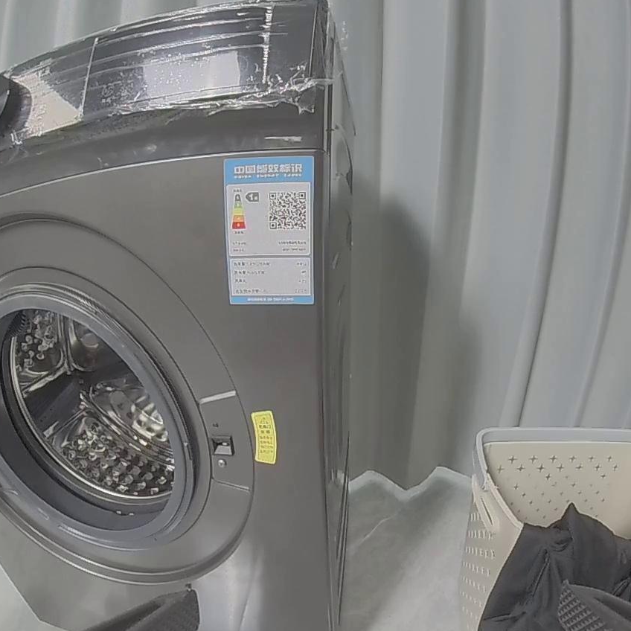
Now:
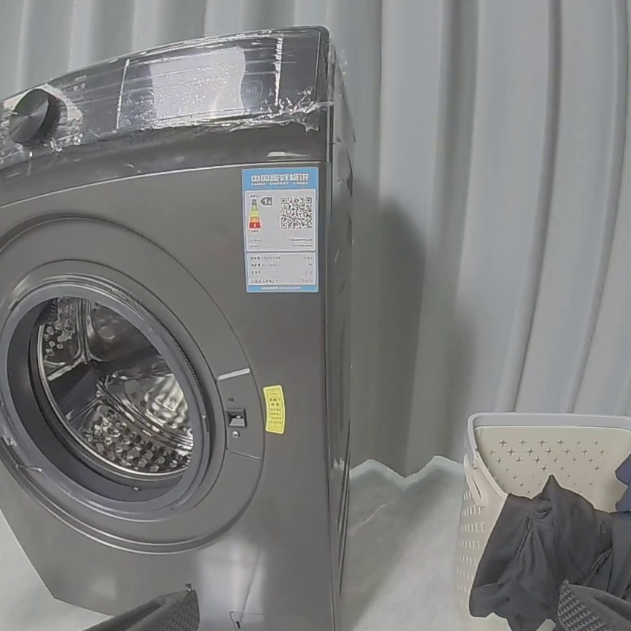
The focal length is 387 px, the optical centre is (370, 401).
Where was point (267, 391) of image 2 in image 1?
[255, 416]
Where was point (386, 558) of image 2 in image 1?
[387, 578]
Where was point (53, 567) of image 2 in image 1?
[37, 589]
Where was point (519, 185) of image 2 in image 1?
[528, 184]
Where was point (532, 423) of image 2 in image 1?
[543, 439]
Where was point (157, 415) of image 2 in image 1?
[145, 427]
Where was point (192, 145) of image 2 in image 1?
[166, 132]
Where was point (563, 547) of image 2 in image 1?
[582, 580]
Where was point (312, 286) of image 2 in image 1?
[305, 295]
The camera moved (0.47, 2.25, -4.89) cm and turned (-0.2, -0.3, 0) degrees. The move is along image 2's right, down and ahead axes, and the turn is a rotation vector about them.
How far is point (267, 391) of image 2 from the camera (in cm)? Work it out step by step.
Match in image 1: (255, 416)
Lens distortion: small
Corrected for the turn = (255, 416) rotated by (0.2, 0.3, 0) degrees = (257, 415)
Shift in y = 415 - 391 = 24 px
Pixels from centre = 415 - 401 = 14 px
Depth = (focal length * move down - pixels from centre * move ahead) / shift = (387 * 2.25 - 14 * (-4.89)) / 24 = (870.75 - (-68.46)) / 24 = 939.21 / 24 = 39.1 cm
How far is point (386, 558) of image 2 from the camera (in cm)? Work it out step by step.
Match in image 1: (387, 578)
Lens distortion: too large to triangulate
Depth ~ 81.5 cm
